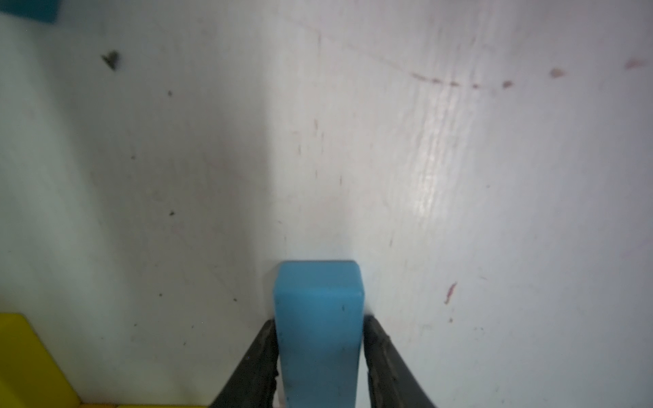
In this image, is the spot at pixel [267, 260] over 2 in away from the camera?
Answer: Yes
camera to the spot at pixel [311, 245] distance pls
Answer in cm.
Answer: ~8.0 cm
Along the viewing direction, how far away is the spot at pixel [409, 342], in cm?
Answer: ~9.8 cm
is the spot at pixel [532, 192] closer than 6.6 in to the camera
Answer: Yes
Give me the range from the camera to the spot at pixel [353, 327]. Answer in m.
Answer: ~0.075 m
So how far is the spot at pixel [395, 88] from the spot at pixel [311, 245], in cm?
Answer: ~5.2 cm
